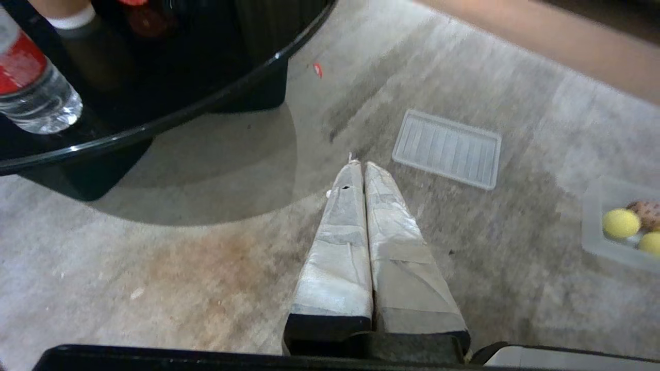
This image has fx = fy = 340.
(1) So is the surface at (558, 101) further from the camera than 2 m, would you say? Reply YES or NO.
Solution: NO
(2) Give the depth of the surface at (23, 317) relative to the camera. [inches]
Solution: about 26.4 in
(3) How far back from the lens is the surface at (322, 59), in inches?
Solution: about 41.8 in
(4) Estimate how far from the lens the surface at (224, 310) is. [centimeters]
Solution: about 68.5 cm
